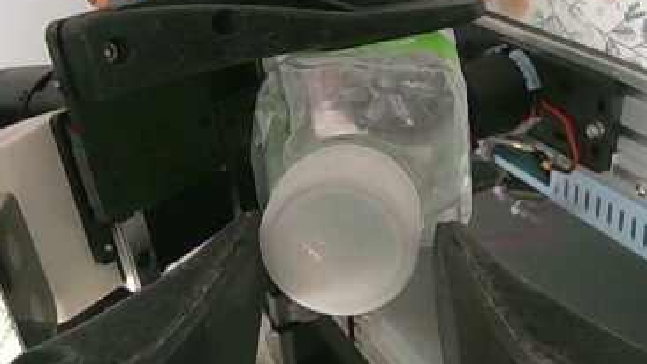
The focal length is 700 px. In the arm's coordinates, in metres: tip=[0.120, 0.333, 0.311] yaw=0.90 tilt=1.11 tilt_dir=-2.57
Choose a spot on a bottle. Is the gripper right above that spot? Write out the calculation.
Bottle: at (363, 108)
Going straight down, the gripper lands at: (348, 229)
Error right in the picture ≈ -0.027 m (measured in the arm's xy plane; from this camera angle, the point appears right of the landing spot)
Error up in the picture ≈ 0.012 m
Picture right, in the arm's axes = (cos(yaw), sin(yaw)) = (cos(0.90), sin(0.90)) = (0.622, 0.783)
Picture up, in the arm's axes = (-sin(yaw), cos(yaw)) = (-0.783, 0.622)
Move = error right * picture right + error up * picture up = -0.027 * (0.622, 0.783) + 0.012 * (-0.783, 0.622) = (-0.026, -0.014) m
New position = tip + move = (0.120, 0.333) + (-0.026, -0.014) = (0.094, 0.319) m
Distance to move = sqrt((-0.026)^2 + (-0.014)^2) = 0.030 m
Lined up (within 0.02 m)? 0.030 >= 0.02, so no
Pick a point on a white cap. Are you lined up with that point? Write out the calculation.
White cap: at (340, 232)
Going straight down, the gripper lands at: (348, 229)
Error right in the picture ≈ 0.006 m
Error up in the picture ≈ 0.006 m
Picture right, in the arm's axes = (cos(yaw), sin(yaw)) = (cos(0.90), sin(0.90)) = (0.622, 0.783)
Picture up, in the arm's axes = (-sin(yaw), cos(yaw)) = (-0.783, 0.622)
Move = error right * picture right + error up * picture up = 0.006 * (0.622, 0.783) + 0.006 * (-0.783, 0.622) = (-0.001, 0.008) m
New position = tip + move = (0.120, 0.333) + (-0.001, 0.008) = (0.119, 0.341) m
Distance to move = sqrt((-0.001)^2 + 0.008^2) = 0.008 m
Lined up (within 0.02 m)? 0.008 < 0.02, so yes
